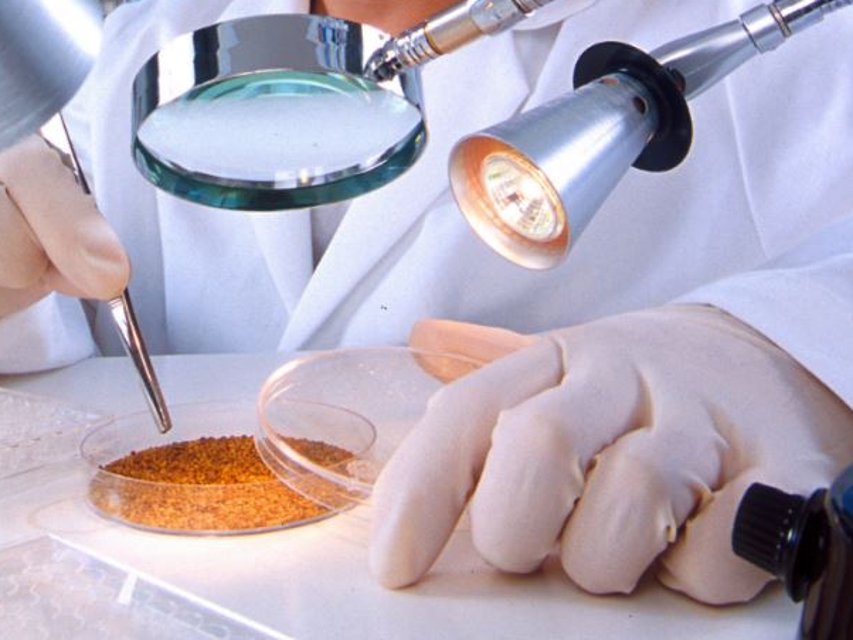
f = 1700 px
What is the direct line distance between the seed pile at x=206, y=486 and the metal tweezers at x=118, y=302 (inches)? roughly 4.2 in
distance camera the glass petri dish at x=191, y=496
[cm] The glass petri dish at x=191, y=496 sits about 53.8 cm away.
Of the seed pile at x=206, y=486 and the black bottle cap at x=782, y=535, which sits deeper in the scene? I'd go with the seed pile.
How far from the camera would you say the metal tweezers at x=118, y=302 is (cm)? Maybe 61.7 cm.
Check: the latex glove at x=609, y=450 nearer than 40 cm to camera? No
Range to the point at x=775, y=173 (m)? 0.748 m or so.
